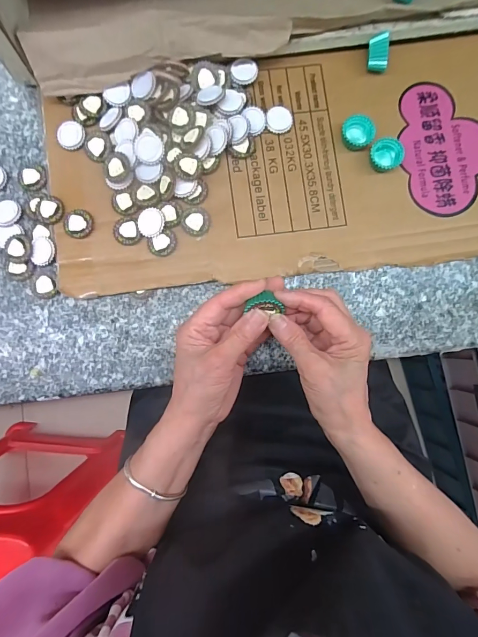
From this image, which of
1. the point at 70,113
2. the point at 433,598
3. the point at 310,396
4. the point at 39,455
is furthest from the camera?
the point at 39,455

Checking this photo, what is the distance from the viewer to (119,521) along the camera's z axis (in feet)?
0.984

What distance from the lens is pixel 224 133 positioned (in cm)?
34.7

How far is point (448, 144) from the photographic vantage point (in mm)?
375

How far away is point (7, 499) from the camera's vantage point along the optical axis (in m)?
1.030

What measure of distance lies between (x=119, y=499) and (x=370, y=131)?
0.418 m

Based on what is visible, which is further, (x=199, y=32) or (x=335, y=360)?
(x=199, y=32)

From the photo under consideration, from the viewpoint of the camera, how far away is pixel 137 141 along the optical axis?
344 millimetres

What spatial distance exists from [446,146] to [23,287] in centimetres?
45.6

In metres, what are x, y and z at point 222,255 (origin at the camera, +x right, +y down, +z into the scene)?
(-0.017, -0.063, 0.356)

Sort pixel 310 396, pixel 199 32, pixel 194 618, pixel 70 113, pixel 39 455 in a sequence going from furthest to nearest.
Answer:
pixel 39 455, pixel 70 113, pixel 199 32, pixel 310 396, pixel 194 618

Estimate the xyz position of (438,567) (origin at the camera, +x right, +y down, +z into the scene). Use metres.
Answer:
(0.160, 0.201, 0.290)

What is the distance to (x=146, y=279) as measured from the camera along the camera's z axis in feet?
1.165

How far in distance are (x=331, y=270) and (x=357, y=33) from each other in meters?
0.242

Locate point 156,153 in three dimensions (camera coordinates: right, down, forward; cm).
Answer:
(-7.9, -15.9, 34.6)

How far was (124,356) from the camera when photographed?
35.8cm

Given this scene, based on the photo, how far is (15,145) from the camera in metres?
0.367

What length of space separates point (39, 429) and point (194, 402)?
0.977 metres

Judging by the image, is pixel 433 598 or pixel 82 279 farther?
pixel 82 279

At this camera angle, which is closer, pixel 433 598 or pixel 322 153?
pixel 433 598

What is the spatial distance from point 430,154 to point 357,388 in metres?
0.265

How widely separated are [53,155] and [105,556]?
1.221 ft

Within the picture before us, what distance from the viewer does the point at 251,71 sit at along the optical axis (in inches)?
14.31
